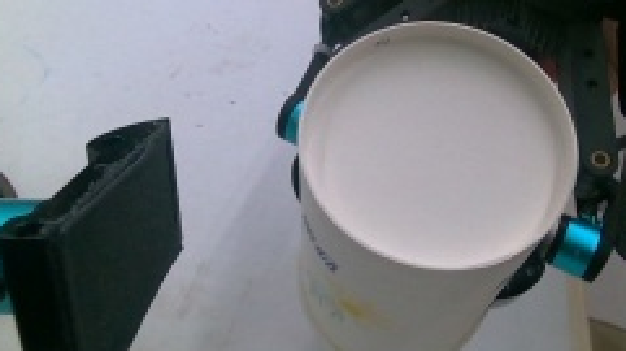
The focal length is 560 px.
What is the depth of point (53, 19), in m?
0.374
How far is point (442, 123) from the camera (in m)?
0.110
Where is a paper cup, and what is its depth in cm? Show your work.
Pixel: (440, 159)
Edge pixels: (302, 198), (567, 198)
Span in pixels = 567 − 302 = 265 px
Physical span ≈ 4.8 cm
Distance from the camera = focal length × physical span ÷ span in pixels = 560 × 4.8 ÷ 265 = 10.1 cm
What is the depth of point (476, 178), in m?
0.105
